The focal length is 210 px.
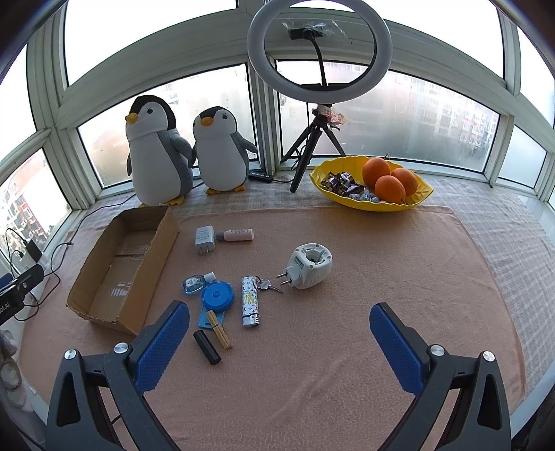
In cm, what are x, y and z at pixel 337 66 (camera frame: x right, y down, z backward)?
(14.6, -43.2, -38.3)

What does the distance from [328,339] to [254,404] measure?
130 millimetres

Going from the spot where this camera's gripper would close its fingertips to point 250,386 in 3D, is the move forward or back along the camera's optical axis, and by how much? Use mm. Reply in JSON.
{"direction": "forward", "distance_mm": 94}

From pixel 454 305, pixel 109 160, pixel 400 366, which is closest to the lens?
pixel 400 366

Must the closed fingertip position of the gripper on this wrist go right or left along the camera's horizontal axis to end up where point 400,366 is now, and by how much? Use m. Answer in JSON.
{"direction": "right", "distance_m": 0.051}

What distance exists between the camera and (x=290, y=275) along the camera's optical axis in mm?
300

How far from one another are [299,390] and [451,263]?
358mm

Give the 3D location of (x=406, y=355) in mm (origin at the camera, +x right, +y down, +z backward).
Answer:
(52, 46, -67)

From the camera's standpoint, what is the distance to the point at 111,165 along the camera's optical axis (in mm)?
557

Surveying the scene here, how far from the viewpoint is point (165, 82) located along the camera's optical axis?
381mm

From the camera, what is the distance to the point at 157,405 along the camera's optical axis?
194mm

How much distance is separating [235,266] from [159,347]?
0.287m

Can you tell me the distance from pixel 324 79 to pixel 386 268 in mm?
369

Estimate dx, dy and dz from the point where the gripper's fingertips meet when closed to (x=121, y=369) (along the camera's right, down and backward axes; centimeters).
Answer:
(-5.6, 0.8, 7.9)

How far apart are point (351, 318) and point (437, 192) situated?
48.9 centimetres

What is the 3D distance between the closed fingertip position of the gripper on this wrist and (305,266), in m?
0.163

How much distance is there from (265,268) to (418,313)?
0.852ft

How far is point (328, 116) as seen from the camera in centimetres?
38.3

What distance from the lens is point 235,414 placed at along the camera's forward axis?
19.6cm

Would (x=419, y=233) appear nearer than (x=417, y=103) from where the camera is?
Yes

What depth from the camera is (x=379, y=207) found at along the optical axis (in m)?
0.380

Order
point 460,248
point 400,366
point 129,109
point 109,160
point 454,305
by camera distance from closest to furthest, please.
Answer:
1. point 400,366
2. point 454,305
3. point 460,248
4. point 129,109
5. point 109,160

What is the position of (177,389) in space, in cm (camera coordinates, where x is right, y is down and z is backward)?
(-13.6, 19.8, -21.5)

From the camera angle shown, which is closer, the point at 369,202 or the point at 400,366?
the point at 400,366

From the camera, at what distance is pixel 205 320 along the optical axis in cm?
28.7

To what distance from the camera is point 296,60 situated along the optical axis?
1.231 ft
